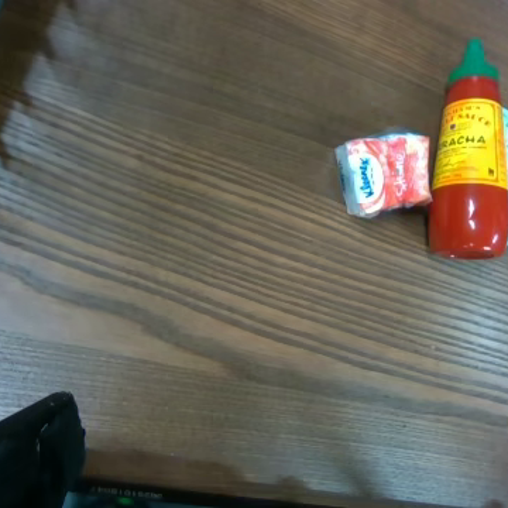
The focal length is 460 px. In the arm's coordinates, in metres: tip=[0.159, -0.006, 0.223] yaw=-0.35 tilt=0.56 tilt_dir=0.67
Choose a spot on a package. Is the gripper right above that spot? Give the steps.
Package: pixel (383, 161)
Spot straight below the gripper: (196, 306)
Error right in the image ≈ 0.131 m
Error up in the image ≈ 0.106 m
Image right, in the arm's axes = (cos(yaw), sin(yaw)) = (cos(-0.35), sin(-0.35)) = (0.939, -0.343)
Image up, in the arm's axes = (-sin(yaw), cos(yaw)) = (0.343, 0.939)
Move = error right · image right + error up · image up = 0.131 · (0.939, -0.343) + 0.106 · (0.343, 0.939) = (0.159, 0.055) m
Target = tip + move = (0.159, -0.006) + (0.159, 0.055) = (0.318, 0.049) m
Length of the move = √(0.159² + 0.055²) = 0.168 m
Lined up (within 0.02 m)? 0.168 ≥ 0.02, so no
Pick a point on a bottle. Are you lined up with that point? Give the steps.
Bottle: pixel (470, 196)
Spot straight below the gripper: (196, 306)
Error right in the image ≈ 0.191 m
Error up in the image ≈ 0.081 m
Image right, in the arm's axes = (cos(yaw), sin(yaw)) = (cos(-0.35), sin(-0.35)) = (0.939, -0.343)
Image up, in the arm's axes = (-sin(yaw), cos(yaw)) = (0.343, 0.939)
Move = error right · image right + error up · image up = 0.191 · (0.939, -0.343) + 0.081 · (0.343, 0.939) = (0.207, 0.011) m
Target = tip + move = (0.159, -0.006) + (0.207, 0.011) = (0.366, 0.005) m
Length of the move = √(0.207² + 0.011²) = 0.207 m
Lined up (within 0.02 m)? 0.207 ≥ 0.02, so no
